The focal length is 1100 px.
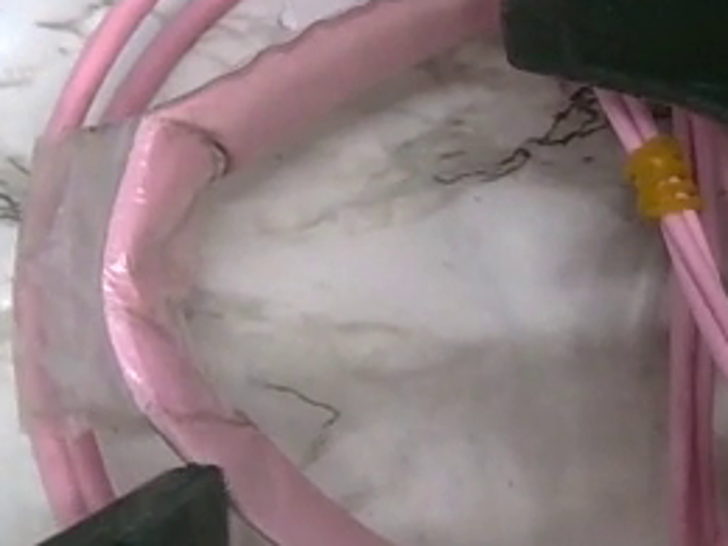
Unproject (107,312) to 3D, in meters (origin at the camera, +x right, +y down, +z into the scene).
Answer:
(-0.035, 0.006, 0.163)

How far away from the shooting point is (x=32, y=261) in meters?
0.18

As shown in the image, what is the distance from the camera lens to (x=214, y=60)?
21.8 centimetres

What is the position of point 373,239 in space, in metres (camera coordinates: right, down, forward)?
(0.002, -0.006, 0.221)

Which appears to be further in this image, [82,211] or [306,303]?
[306,303]

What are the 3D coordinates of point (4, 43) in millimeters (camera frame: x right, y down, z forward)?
(-62, -40, 211)

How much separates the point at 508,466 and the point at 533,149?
2.60 inches

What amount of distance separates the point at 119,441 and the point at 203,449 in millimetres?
49

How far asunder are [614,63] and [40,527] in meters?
0.13

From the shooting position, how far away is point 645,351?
0.23 meters

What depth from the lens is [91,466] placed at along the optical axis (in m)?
0.17

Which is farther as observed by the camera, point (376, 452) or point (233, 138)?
point (376, 452)

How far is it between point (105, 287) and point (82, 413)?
0.02 m

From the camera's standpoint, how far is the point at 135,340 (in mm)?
162

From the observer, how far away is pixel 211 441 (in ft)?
0.53

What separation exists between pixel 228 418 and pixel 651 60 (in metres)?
0.08

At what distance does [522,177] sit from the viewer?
0.752ft

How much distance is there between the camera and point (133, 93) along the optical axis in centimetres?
21.1

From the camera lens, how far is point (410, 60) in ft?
0.63
